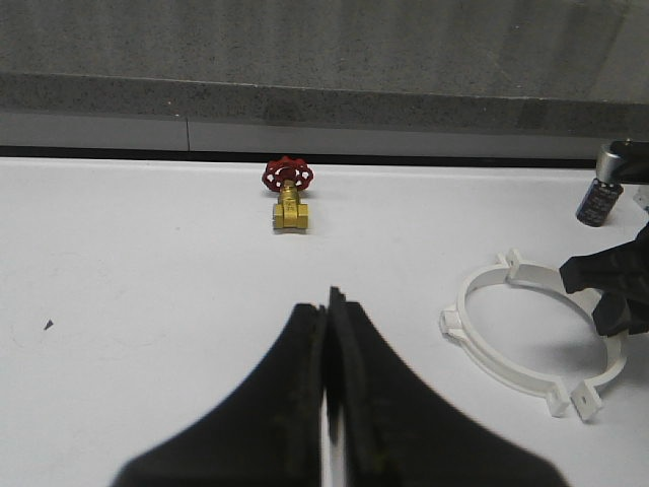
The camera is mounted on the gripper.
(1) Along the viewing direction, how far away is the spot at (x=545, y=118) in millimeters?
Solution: 568
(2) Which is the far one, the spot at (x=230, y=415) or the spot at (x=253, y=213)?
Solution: spot at (x=253, y=213)
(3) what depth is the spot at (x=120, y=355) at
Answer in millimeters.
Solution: 363
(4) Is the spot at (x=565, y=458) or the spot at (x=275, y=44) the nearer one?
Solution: spot at (x=565, y=458)
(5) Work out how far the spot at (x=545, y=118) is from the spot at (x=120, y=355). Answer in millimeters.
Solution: 496
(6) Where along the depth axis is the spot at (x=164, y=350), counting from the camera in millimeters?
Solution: 371
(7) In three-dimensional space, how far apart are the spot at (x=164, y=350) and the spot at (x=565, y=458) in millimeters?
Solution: 289
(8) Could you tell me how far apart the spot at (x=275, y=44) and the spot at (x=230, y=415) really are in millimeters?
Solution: 592
